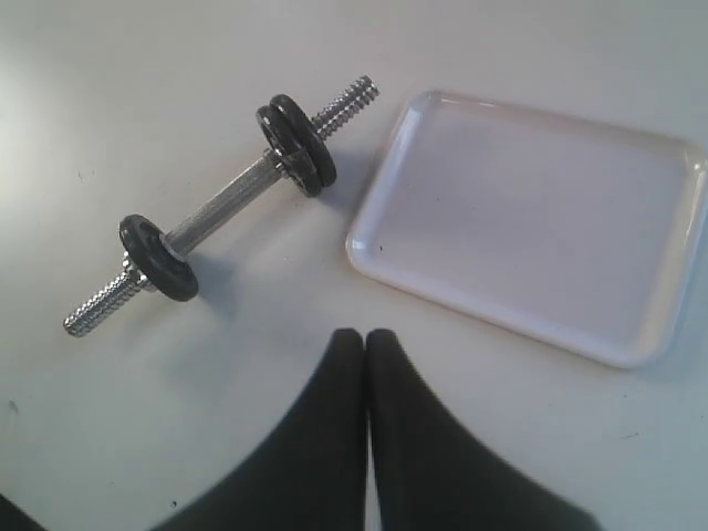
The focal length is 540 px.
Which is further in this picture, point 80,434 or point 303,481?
point 80,434

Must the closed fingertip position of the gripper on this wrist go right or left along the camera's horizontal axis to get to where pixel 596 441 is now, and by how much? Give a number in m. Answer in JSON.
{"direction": "right", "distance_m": 0.180}

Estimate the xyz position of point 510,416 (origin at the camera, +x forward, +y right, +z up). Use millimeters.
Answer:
(433, 124, -139)

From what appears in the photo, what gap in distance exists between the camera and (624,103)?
509 mm

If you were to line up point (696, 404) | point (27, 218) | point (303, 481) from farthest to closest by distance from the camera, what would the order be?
point (27, 218)
point (696, 404)
point (303, 481)

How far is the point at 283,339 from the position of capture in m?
0.505

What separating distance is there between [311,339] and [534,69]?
0.344 meters

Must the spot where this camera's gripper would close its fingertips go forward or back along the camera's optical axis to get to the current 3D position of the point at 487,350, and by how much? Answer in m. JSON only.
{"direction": "forward", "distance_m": 0.336}

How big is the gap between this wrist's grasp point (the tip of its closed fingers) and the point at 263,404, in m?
0.392

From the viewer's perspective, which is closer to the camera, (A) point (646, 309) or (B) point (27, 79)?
(A) point (646, 309)

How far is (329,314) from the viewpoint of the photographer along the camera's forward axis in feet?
1.650

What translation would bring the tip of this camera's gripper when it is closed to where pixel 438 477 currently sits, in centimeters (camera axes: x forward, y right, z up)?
(-5.2, 0.9, 0.4)

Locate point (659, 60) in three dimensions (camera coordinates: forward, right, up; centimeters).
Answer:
(51.6, 28.8, 16.9)

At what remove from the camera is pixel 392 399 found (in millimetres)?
91

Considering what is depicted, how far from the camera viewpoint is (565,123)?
51.5cm

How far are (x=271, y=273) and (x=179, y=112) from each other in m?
0.250

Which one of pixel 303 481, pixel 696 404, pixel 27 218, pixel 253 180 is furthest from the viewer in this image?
pixel 27 218

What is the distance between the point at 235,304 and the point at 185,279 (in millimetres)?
58

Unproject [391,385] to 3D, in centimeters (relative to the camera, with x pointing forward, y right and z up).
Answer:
(9.6, 0.7, -2.5)

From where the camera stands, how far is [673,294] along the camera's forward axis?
435mm

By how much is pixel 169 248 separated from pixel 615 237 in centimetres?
39.4

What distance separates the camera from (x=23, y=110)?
719 millimetres

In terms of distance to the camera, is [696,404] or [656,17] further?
[656,17]

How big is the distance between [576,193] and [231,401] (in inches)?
14.22

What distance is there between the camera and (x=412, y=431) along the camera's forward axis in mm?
80

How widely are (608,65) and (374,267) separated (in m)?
0.297

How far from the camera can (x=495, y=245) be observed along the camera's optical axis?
488mm
